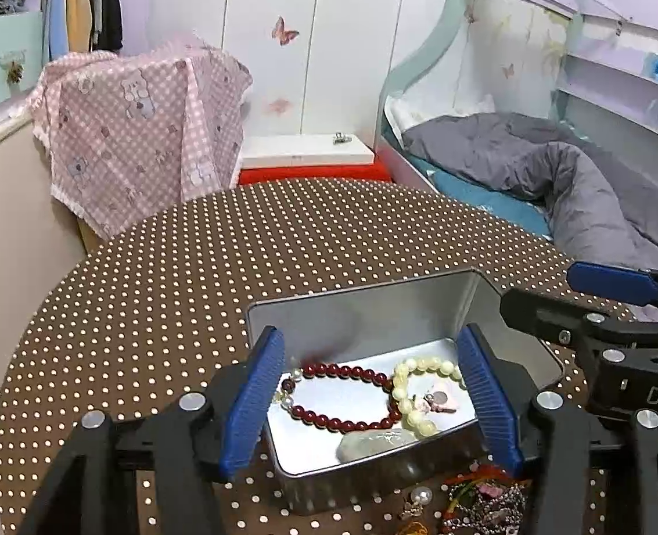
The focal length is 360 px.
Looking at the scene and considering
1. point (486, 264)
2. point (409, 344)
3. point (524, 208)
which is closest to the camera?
point (409, 344)

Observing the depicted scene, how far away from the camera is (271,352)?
0.11m

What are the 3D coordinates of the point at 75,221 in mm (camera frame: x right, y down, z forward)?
(-815, -128, 930)

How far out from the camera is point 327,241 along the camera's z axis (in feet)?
1.13

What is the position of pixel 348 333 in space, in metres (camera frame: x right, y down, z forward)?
(0.011, 0.039, 0.212)

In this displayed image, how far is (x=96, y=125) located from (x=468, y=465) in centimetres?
103.0

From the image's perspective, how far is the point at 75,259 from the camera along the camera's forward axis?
3.054 ft

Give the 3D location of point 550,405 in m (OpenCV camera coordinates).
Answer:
(0.049, 0.033, 0.066)

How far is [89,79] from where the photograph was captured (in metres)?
0.68

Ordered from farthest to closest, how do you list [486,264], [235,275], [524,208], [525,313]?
[524,208] > [486,264] > [235,275] > [525,313]

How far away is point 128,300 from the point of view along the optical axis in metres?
0.26

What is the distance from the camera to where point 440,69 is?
1503 millimetres

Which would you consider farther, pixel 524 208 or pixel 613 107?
pixel 613 107

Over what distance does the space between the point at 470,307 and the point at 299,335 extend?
111 millimetres

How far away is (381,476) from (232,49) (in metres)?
1.62

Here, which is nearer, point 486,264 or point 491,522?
point 491,522

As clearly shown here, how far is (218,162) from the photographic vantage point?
1.18 metres

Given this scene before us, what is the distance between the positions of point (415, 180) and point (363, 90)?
0.56 m

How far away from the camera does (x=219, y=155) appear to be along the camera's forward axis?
3.919ft

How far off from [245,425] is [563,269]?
0.37m

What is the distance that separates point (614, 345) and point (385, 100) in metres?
1.67

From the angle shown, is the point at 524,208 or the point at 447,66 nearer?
the point at 524,208

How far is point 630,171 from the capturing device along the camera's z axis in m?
0.99
